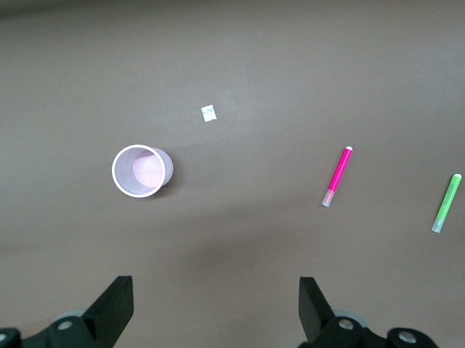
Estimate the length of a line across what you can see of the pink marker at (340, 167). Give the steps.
True span ~ 13.1 cm
Edge pixels: (324, 206), (350, 146)
Span in pixels = sqrt((350 - 324)**2 + (206 - 146)**2) = 65 px
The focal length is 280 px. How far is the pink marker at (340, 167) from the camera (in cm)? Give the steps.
Depth = focal length * true span / span in pixels = 280 * 13.1 / 65 = 56.4 cm
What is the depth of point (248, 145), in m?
0.568
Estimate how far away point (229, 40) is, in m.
0.545
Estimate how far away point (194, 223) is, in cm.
57.9
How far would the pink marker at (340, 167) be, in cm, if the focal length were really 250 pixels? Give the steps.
Depth = focal length * true span / span in pixels = 250 * 13.1 / 65 = 50.4 cm
